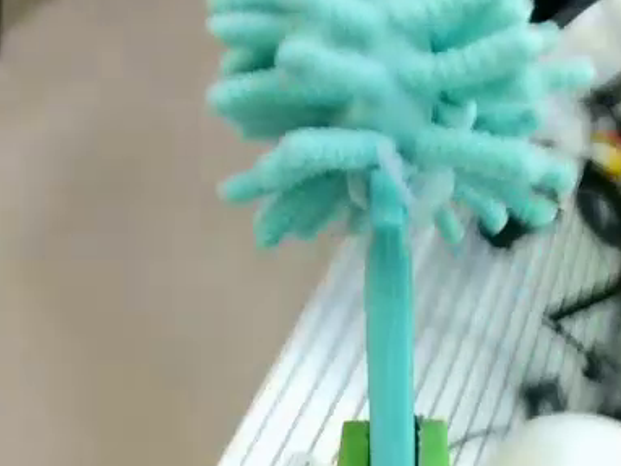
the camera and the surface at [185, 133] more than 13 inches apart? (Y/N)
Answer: Y.
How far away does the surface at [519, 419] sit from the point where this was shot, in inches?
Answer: 29.6
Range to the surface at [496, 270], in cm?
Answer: 84.9
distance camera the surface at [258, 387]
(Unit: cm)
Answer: 47.4
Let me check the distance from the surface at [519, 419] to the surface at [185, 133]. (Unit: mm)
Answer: 577
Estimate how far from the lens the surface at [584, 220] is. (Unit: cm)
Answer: 100.8
